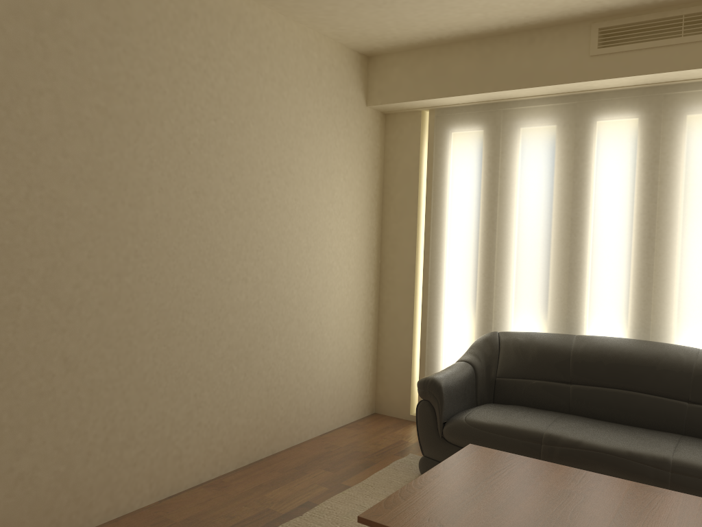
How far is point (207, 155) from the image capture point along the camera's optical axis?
11.8ft

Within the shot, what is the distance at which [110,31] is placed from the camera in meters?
3.04

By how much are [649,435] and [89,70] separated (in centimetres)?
354

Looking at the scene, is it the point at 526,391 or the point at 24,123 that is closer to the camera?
the point at 24,123

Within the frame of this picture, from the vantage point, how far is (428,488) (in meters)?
2.54

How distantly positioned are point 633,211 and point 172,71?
308 cm

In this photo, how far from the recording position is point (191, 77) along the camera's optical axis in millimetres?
3479

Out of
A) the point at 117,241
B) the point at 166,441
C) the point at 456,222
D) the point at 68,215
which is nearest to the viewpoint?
the point at 68,215

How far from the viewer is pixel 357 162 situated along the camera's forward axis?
193 inches

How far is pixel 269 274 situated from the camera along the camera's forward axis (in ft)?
13.5

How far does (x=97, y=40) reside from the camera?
9.80 feet

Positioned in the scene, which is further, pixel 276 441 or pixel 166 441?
pixel 276 441

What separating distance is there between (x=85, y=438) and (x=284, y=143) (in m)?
2.22

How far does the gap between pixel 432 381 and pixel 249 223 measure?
60.9 inches

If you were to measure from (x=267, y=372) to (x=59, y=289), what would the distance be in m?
1.62

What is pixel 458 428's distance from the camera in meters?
3.73

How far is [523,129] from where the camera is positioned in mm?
4536

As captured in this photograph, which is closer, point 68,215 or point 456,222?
point 68,215

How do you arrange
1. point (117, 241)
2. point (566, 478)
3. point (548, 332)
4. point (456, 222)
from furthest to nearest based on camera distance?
1. point (456, 222)
2. point (548, 332)
3. point (117, 241)
4. point (566, 478)

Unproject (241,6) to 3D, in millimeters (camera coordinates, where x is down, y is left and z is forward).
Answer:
(-1594, 679, 3773)

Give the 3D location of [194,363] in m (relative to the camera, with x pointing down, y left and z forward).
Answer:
(0.59, 0.93, 3.60)

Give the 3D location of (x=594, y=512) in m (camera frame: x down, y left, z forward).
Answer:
(0.97, -0.95, 2.36)

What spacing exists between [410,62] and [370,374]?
2.59 meters
